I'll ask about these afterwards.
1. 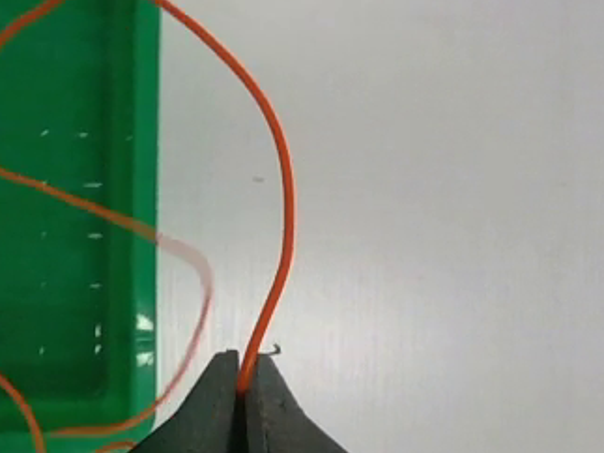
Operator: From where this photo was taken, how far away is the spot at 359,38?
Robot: approx. 42.1 cm
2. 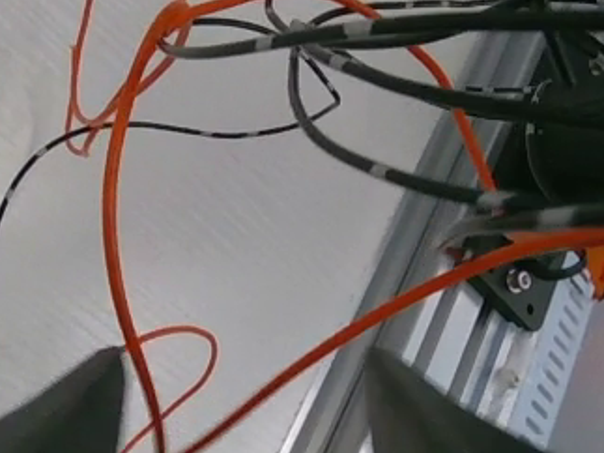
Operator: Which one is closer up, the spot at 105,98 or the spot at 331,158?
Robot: the spot at 105,98
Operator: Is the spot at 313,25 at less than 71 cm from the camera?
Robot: yep
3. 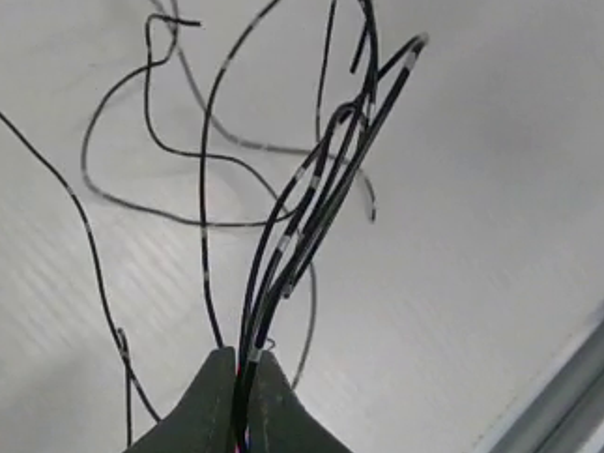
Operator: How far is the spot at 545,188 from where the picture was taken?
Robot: approx. 36.1 cm
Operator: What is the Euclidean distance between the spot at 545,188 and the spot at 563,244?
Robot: approx. 2.8 cm
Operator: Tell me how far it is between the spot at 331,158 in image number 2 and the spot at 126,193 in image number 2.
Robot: approx. 10.8 cm
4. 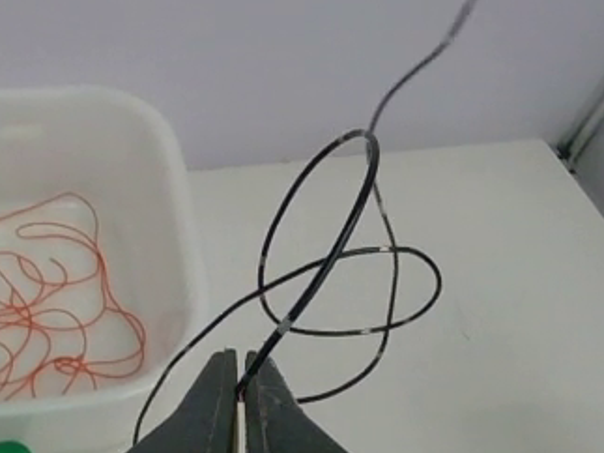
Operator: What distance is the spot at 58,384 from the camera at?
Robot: approx. 64.9 cm
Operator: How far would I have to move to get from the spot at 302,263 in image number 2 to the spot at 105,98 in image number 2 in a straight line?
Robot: approx. 11.1 cm
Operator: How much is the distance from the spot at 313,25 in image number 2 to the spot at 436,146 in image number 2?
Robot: approx. 9.7 cm
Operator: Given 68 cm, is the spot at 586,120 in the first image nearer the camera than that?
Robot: yep
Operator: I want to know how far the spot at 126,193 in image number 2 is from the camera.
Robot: approx. 28.1 cm
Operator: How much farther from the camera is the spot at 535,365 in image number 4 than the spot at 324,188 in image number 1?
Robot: 39.9 cm
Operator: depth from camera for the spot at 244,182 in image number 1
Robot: approx. 39.1 cm
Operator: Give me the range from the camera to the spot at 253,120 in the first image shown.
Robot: approx. 39.7 cm
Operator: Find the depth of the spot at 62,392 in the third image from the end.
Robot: approx. 11.2 cm
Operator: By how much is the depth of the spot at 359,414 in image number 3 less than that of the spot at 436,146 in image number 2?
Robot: 9.9 cm
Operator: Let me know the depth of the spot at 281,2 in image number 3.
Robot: approx. 31.7 cm
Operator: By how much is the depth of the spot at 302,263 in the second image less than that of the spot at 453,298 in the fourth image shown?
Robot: 51.1 cm
